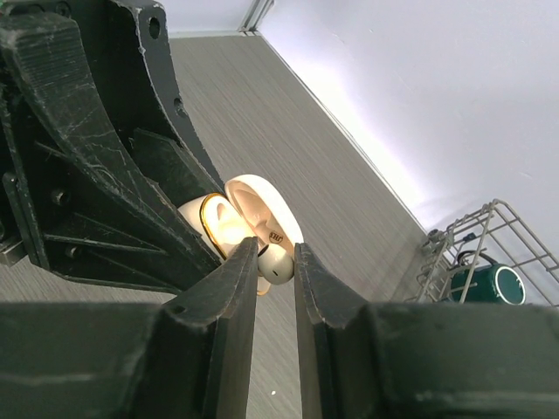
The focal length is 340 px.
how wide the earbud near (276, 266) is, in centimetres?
Somewhere near 1.7 centimetres.
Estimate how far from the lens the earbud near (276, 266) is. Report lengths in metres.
Its depth is about 0.145 metres.
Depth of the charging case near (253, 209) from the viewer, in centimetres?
I'd say 15.0 centimetres.
